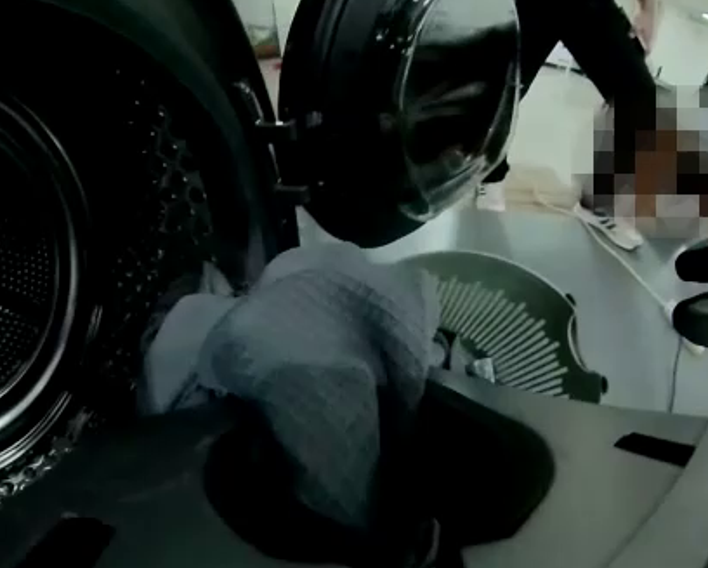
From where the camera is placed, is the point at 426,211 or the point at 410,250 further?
the point at 410,250

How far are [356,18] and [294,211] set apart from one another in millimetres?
196

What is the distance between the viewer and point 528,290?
0.354 meters

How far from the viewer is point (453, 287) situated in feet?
1.402

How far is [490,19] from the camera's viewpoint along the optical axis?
0.638ft

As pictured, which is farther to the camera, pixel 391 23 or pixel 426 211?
pixel 426 211

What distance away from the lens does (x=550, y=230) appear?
2.480 ft

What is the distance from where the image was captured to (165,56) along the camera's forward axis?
9.1 cm

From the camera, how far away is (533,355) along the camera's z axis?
388 mm

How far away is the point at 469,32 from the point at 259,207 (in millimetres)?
295

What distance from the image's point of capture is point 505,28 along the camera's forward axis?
22.1cm

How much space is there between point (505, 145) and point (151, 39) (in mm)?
504

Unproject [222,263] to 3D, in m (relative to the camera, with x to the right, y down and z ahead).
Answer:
(-0.146, -0.020, 0.278)

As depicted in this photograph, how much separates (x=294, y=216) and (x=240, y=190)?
82 mm

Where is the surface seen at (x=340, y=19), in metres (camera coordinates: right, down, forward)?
(-0.012, -0.188, 0.133)

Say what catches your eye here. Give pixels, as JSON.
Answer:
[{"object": "cloth", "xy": [308, 367]}]

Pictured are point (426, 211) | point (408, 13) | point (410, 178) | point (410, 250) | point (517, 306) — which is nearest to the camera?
point (408, 13)

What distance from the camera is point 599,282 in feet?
2.044
